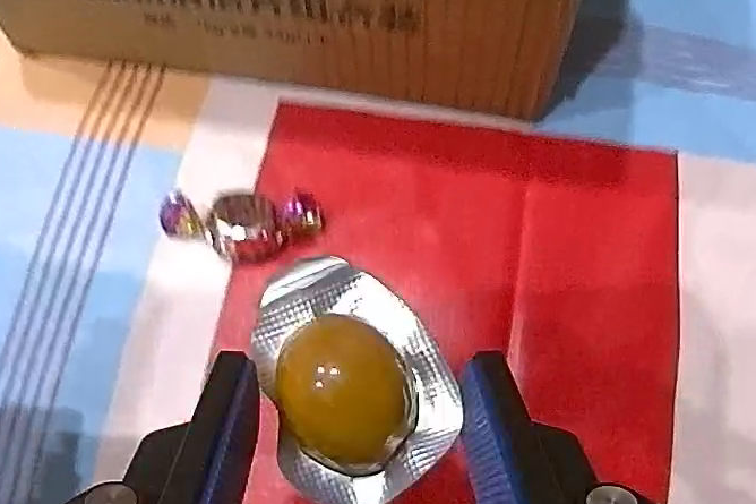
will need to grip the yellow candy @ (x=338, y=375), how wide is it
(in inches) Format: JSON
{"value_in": 1.0}
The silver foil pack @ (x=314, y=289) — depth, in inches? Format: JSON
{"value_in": 4.9}
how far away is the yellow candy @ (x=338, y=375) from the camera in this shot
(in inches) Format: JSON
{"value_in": 4.4}
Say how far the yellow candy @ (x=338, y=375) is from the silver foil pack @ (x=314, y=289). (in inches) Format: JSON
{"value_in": 0.8}
